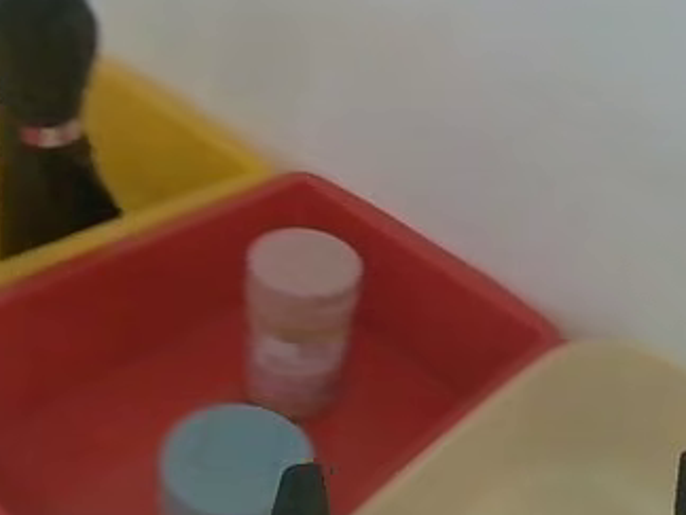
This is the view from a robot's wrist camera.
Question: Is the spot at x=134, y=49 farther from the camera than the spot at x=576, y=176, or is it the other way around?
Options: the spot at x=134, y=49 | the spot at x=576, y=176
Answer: the spot at x=134, y=49

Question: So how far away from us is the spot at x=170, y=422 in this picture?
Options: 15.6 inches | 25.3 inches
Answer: 15.6 inches

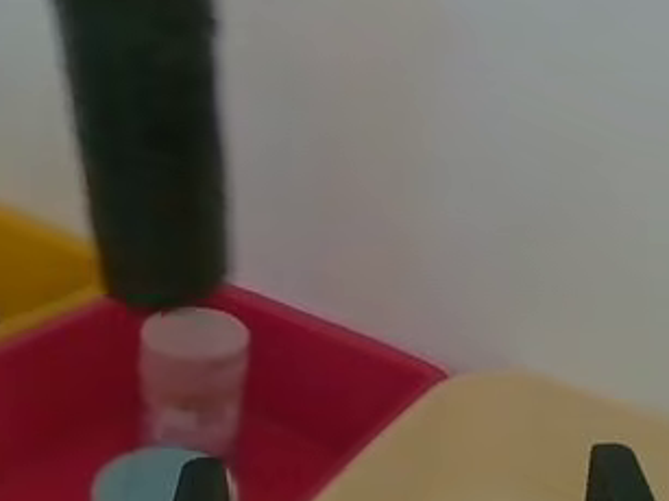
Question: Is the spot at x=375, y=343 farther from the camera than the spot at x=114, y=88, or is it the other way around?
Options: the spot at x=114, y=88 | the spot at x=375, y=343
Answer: the spot at x=375, y=343

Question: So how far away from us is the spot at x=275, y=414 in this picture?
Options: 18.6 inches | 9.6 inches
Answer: 18.6 inches

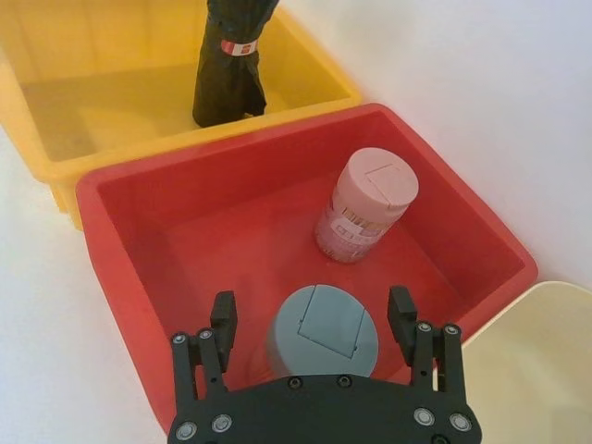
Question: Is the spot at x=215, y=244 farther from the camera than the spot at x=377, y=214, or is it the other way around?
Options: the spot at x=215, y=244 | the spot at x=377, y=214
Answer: the spot at x=215, y=244

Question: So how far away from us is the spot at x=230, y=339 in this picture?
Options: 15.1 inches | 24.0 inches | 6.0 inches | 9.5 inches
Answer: 6.0 inches

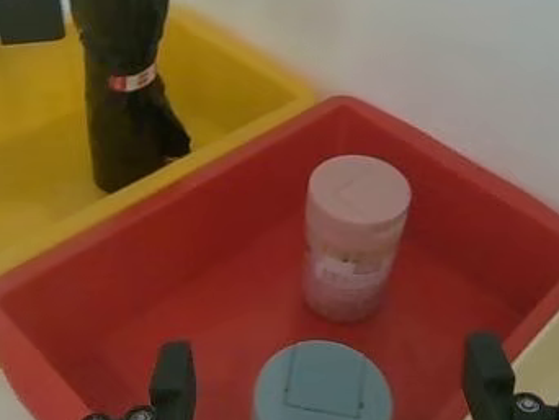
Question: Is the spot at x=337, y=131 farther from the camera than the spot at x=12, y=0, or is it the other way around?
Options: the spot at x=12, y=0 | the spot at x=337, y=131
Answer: the spot at x=337, y=131

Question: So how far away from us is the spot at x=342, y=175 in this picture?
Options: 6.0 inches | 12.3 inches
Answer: 12.3 inches

